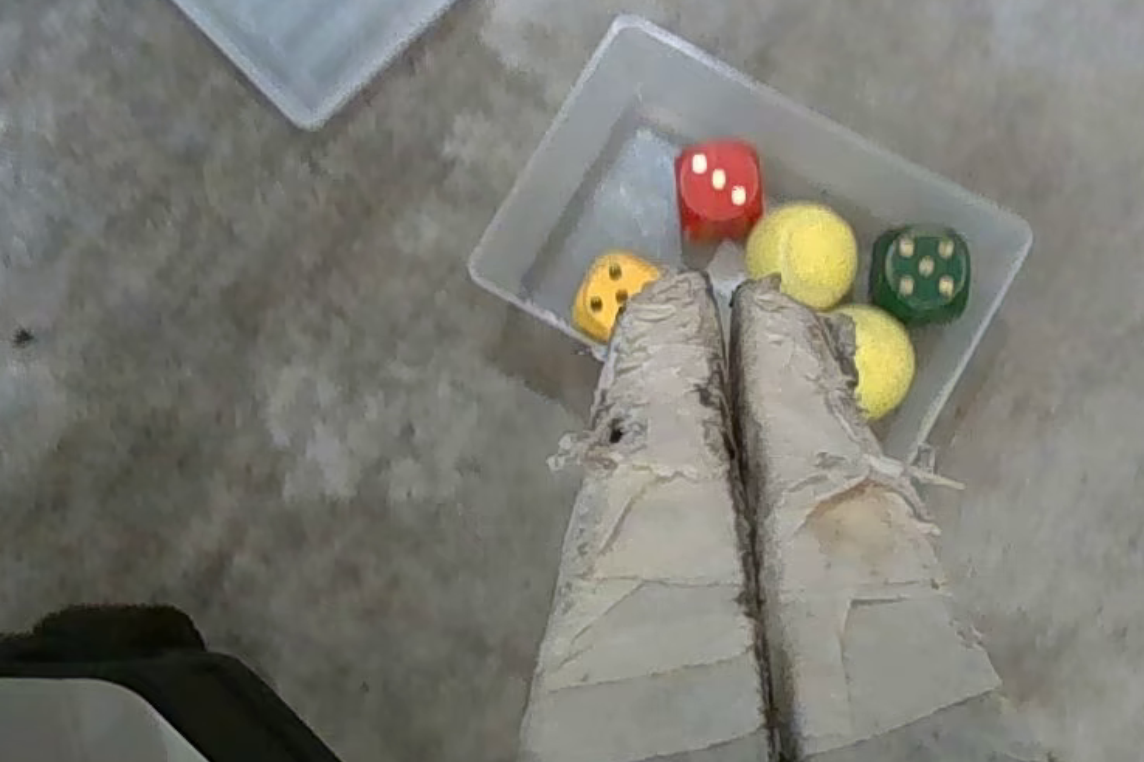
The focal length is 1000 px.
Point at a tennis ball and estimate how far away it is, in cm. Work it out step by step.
Location: (800, 248)
Opposite edges: (757, 226), (854, 275)
Apparent size = sqrt((854 - 757)^2 + (275 - 226)^2) = 109 px
Real size ≈ 6.1 cm
Distance = focal length * real size / apparent size = 1000 * 6.1 / 109 = 56.0 cm
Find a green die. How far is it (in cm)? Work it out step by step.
Location: (918, 279)
Opposite edges: (870, 275), (969, 275)
Apparent size = 969 - 870 = 99 px
Real size ≈ 5.5 cm
Distance = focal length * real size / apparent size = 1000 * 5.5 / 99 = 55.6 cm
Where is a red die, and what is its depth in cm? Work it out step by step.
Location: (718, 178)
Opposite edges: (715, 141), (724, 238)
Apparent size = sqrt((724 - 715)^2 + (238 - 141)^2) = 97 px
Real size ≈ 5.6 cm
Distance = focal length * real size / apparent size = 1000 * 5.6 / 97 = 57.7 cm
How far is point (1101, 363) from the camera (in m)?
0.599
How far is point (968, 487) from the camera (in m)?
0.594
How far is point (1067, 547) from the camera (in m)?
0.587
